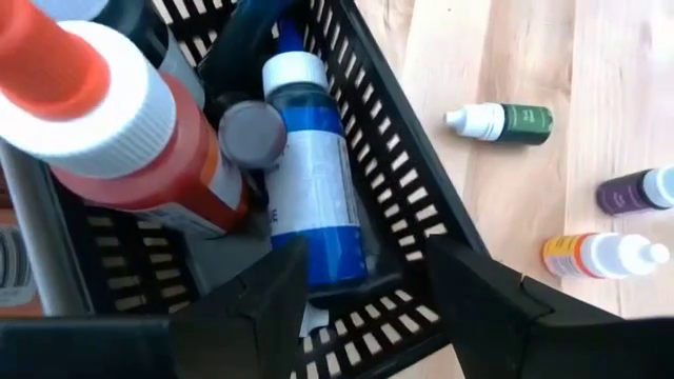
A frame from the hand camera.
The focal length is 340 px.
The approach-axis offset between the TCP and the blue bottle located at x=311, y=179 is 0.7 inches.
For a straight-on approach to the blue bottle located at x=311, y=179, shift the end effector 0.8 inches left and 0.7 inches up.
